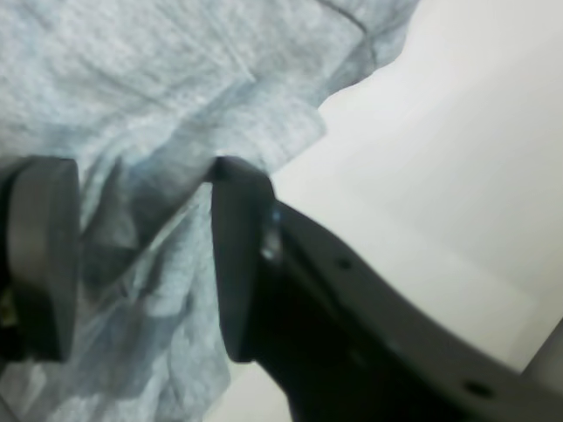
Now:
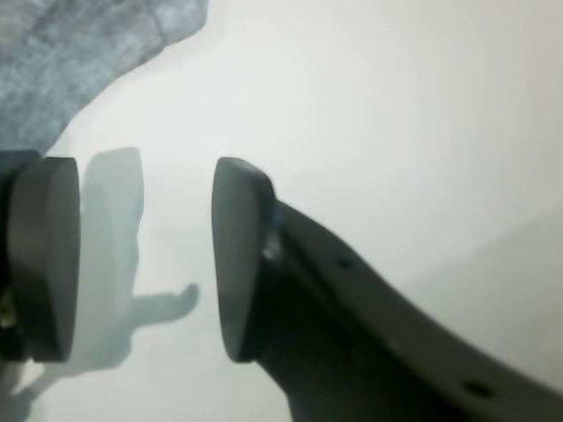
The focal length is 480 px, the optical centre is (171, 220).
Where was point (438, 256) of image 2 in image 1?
[466, 72]
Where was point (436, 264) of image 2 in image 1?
[465, 82]
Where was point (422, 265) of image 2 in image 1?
[449, 82]
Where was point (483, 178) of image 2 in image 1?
out of view
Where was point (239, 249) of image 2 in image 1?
on the gripper
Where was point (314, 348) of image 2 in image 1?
on the gripper
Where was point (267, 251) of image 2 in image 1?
on the gripper
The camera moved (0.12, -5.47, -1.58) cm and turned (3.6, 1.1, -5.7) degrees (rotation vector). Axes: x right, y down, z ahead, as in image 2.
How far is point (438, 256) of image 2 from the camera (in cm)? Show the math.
Match in image 1: (466, 72)
Lens distortion: small
With the camera's turn undone = (466, 72) rotated by (-3.6, -1.1, 5.7) degrees = (460, 134)
Disparity in y = 134 − 256 = -122 px
Pixels from centre = 134 − 220 = -86 px
Depth = (focal length × move down − pixels from centre × move ahead) / disparity = (480 × (-5.47) − (-86) × (-1.58)) / (-122) = (-2625.6 − 135.88) / (-122) = -2761.48 / (-122) = 22.6 cm
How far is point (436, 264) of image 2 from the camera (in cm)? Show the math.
Match in image 1: (465, 82)
Lens distortion: small
With the camera's turn undone = (465, 82) rotated by (-3.6, -1.1, 5.7) degrees = (459, 144)
Disparity in y = 144 − 264 = -120 px
Pixels from centre = 144 − 220 = -76 px
Depth = (focal length × move down − pixels from centre × move ahead) / disparity = (480 × (-5.47) − (-76) × (-1.58)) / (-120) = (-2625.6 − 120.08) / (-120) = -2745.68 / (-120) = 22.9 cm
